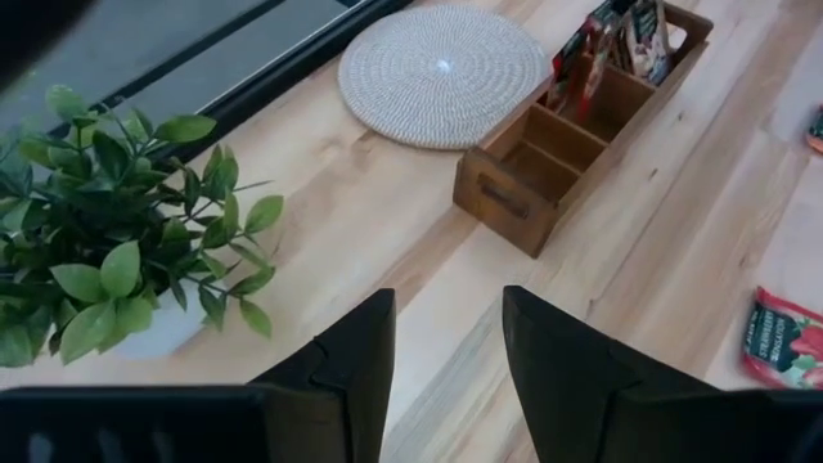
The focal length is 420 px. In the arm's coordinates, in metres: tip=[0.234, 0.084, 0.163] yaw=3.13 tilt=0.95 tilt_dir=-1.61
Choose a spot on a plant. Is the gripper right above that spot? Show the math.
Plant: pixel (109, 233)
Where the gripper would land: (422, 426)
Gap right in the image ≈ -0.152 m
Gap up in the image ≈ 0.064 m
Image right, in the arm's axes = (cos(yaw), sin(yaw)) = (cos(3.13), sin(3.13)) = (-1.000, 0.012)
Image up, in the arm's axes = (-sin(yaw), cos(yaw)) = (-0.012, -1.000)
Move = gap right * image right + gap up * image up = -0.152 * (-1.000, 0.012) + 0.064 * (-0.012, -1.000) = (0.151, -0.066) m
Goal = tip + move = (0.234, 0.084) + (0.151, -0.066) = (0.385, 0.018) m
Distance to move = sqrt(0.151^2 + (-0.066)^2) = 0.165 m
Lined up (within 0.02 m)? 0.165 >= 0.02, so no
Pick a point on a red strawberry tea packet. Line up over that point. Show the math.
Red strawberry tea packet: pixel (785, 328)
Where the gripper would land: (422, 426)
Gap right in the image ≈ 0.237 m
Gap up in the image ≈ 0.057 m
Image right, in the arm's axes = (cos(yaw), sin(yaw)) = (cos(3.13), sin(3.13)) = (-1.000, 0.012)
Image up, in the arm's axes = (-sin(yaw), cos(yaw)) = (-0.012, -1.000)
Move = gap right * image right + gap up * image up = 0.237 * (-1.000, 0.012) + 0.057 * (-0.012, -1.000) = (-0.238, -0.054) m
Goal = tip + move = (0.234, 0.084) + (-0.238, -0.054) = (-0.004, 0.030) m
Distance to move = sqrt((-0.238)^2 + (-0.054)^2) = 0.244 m
Lined up to begin with (within 0.02 m)? 0.244 >= 0.02, so no
